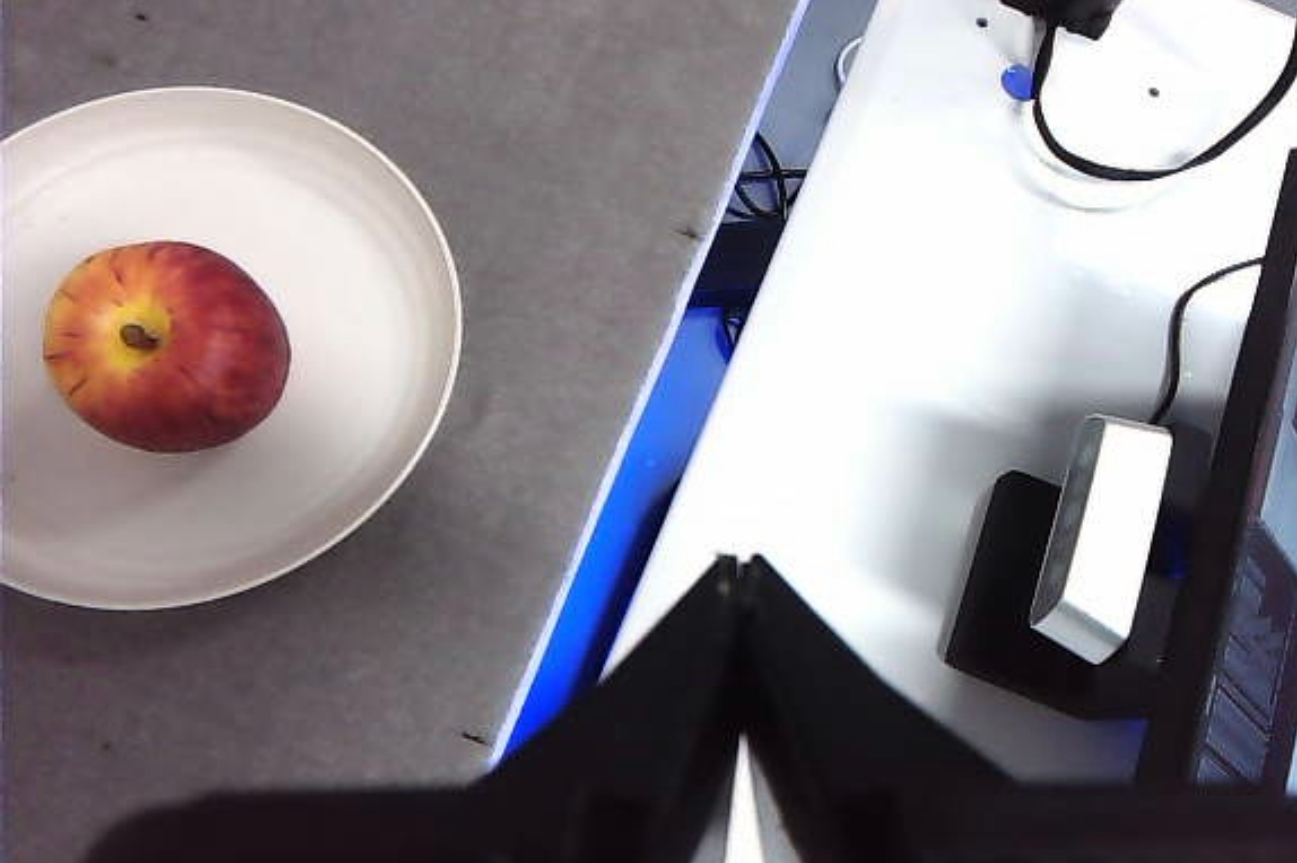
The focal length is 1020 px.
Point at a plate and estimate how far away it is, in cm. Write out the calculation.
Pixel: (242, 175)
Edges: (230, 91), (230, 593)
Apparent span = 593 − 91 = 502 px
Physical span ≈ 19.3 cm
Depth = focal length × physical span / apparent span = 1020 × 19.3 / 502 = 39.2 cm
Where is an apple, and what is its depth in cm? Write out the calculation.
Pixel: (168, 351)
Edges: (167, 242), (167, 450)
Apparent span = 450 − 242 = 208 px
Physical span ≈ 7.0 cm
Depth = focal length × physical span / apparent span = 1020 × 7.0 / 208 = 34.3 cm
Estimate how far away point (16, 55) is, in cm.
42.0
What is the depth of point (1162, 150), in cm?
50.9
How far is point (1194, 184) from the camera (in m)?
0.507
